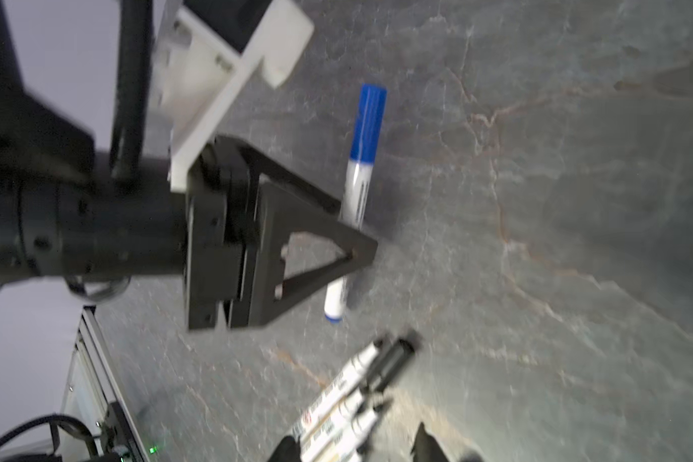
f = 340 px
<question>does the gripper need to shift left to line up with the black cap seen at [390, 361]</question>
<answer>No</answer>
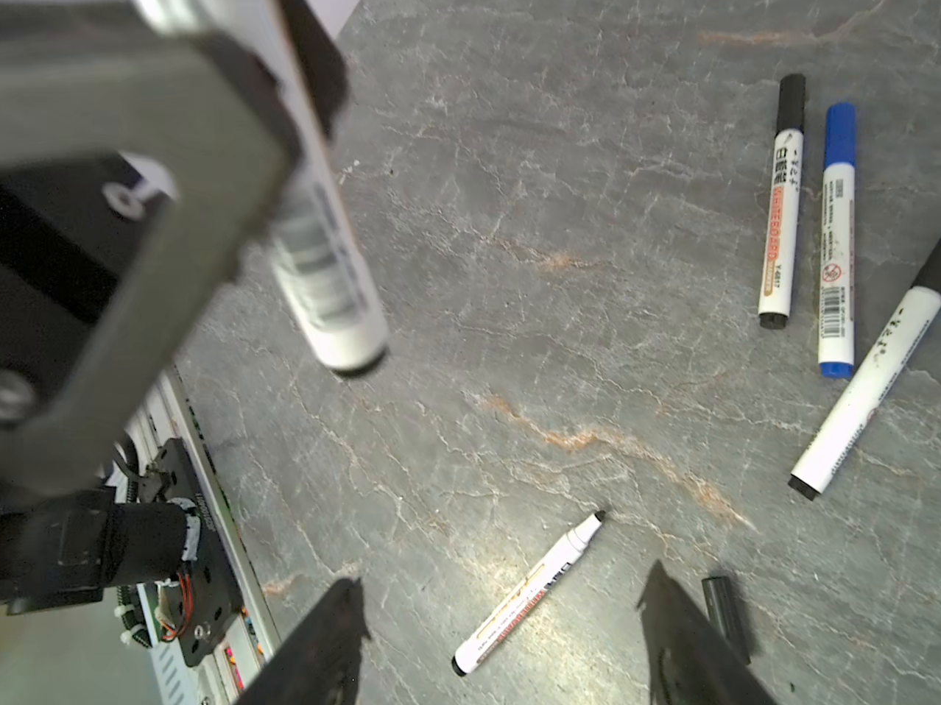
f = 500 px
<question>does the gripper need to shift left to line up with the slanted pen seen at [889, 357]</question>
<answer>No</answer>
